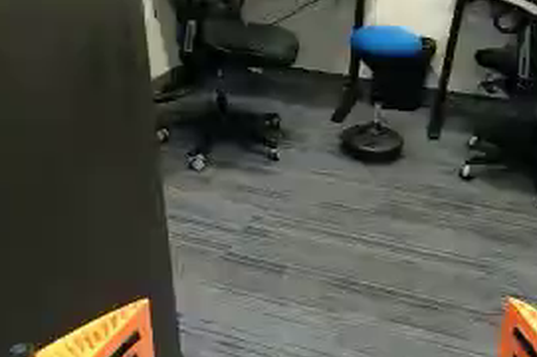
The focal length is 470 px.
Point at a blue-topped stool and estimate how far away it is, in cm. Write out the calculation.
Position in the image: (395, 54)
Edge pixels: (364, 159), (398, 26)
Size in pixels = sqrt((398 - 364)^2 + (159 - 26)^2) = 137 px
Actual size ≈ 61.4 cm
Distance from the camera = focal length * actual size / size in pixels = 470 * 61.4 / 137 = 210.6 cm
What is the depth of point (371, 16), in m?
2.970
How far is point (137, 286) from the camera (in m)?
0.773
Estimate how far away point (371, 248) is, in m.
1.729
